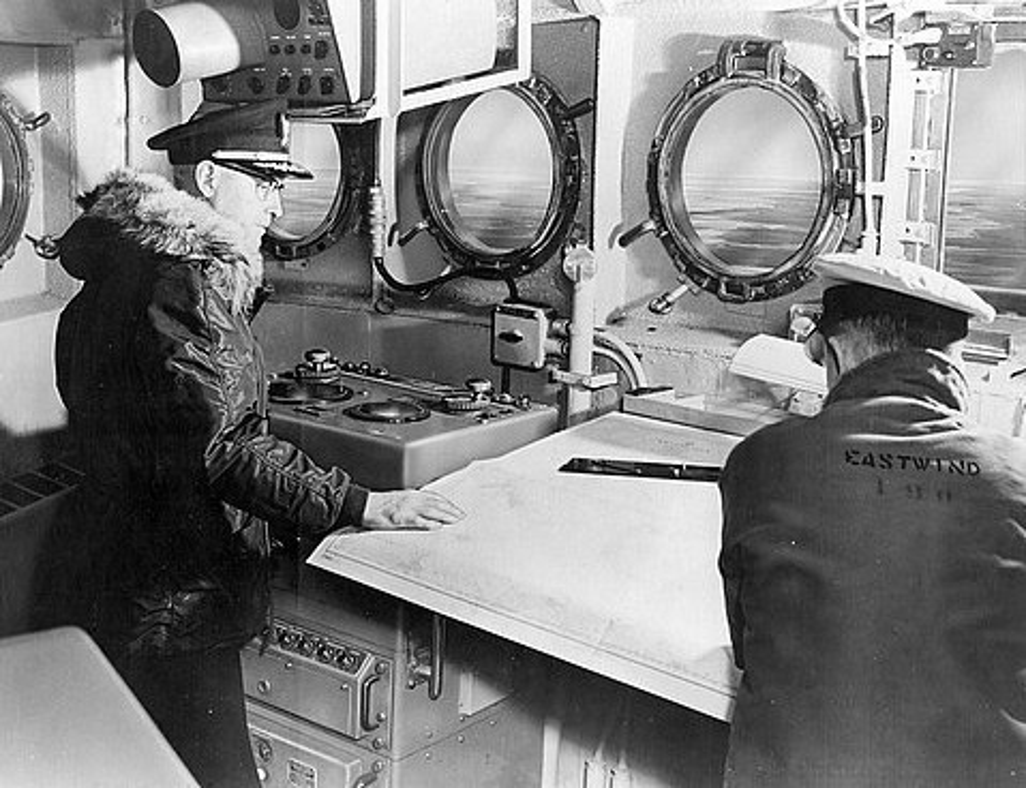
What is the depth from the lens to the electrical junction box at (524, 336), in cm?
229.5
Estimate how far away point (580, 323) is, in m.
2.236
